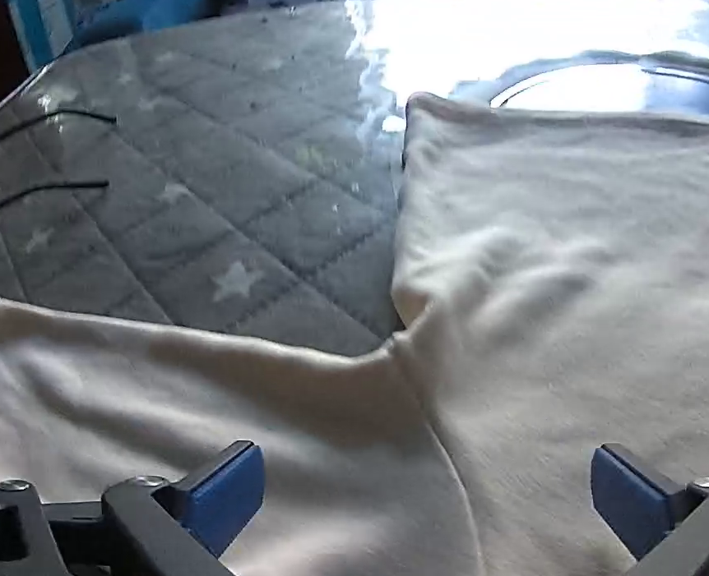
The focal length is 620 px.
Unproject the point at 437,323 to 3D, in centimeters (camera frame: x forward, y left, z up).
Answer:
(19.4, -2.7, -1.1)

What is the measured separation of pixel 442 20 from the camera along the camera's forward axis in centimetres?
49.1

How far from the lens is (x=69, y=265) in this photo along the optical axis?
0.953ft

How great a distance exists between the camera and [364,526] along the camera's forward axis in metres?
0.157

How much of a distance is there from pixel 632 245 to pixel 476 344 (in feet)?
0.304

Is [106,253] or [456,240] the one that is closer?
[456,240]

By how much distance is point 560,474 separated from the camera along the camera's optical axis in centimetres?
15.8

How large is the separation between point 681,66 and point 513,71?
0.130 meters

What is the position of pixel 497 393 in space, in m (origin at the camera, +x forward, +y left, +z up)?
(0.183, -0.044, -0.033)

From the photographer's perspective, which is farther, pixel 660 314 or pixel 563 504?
pixel 660 314

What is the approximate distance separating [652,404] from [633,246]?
3.39 inches

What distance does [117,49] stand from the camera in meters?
0.591

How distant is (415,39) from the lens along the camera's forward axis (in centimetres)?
45.9

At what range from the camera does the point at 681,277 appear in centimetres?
21.6

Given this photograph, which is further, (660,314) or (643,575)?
(660,314)

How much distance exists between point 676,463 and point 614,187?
0.155 m

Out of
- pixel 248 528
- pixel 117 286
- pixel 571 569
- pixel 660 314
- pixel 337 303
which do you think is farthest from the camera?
pixel 117 286

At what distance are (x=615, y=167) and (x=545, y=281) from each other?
0.102m

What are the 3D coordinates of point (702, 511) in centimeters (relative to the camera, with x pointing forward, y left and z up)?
(8.0, -5.4, -3.5)

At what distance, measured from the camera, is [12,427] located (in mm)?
206

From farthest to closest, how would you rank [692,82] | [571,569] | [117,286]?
[692,82] → [117,286] → [571,569]

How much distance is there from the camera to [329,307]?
237 millimetres

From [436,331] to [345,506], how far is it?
6.2 centimetres
